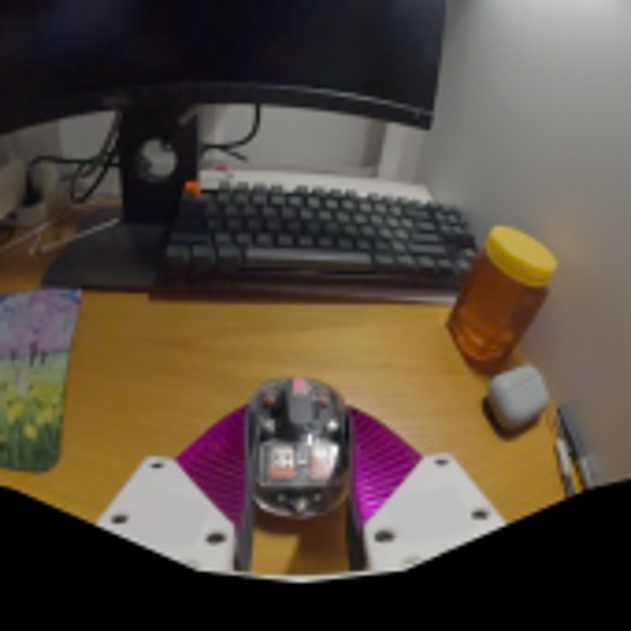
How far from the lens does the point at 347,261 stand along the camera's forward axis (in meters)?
0.301

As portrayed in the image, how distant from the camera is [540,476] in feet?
0.647

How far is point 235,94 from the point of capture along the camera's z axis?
21.0cm

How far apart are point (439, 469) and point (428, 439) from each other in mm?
141

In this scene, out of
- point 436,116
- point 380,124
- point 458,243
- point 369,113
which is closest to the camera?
point 369,113

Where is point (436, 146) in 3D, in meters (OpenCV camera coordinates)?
(0.198, -0.266, 0.445)

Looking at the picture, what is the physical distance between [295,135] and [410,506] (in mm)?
524

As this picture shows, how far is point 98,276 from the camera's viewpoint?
0.285 m

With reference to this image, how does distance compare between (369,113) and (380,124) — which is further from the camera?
(380,124)

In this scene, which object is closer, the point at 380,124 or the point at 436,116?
the point at 436,116

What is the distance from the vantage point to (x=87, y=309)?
261 millimetres

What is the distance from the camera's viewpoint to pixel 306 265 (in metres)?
0.295

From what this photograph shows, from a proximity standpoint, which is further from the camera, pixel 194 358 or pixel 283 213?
pixel 283 213

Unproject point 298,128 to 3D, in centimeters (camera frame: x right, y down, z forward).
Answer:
(-2.5, -30.1, 46.2)

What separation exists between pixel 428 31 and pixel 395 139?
0.850 ft

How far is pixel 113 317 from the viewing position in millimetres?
263

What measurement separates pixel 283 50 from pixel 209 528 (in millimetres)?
292

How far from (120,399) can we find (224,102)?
0.247m

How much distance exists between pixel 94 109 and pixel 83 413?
25.1 centimetres

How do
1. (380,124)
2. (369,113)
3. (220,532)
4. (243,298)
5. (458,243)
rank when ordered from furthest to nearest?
(380,124) → (458,243) → (243,298) → (369,113) → (220,532)

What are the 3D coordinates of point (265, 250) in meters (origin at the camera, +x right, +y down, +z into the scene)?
(-0.045, -0.058, 0.287)

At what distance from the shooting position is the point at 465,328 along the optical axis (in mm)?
287

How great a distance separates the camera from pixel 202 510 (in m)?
0.077
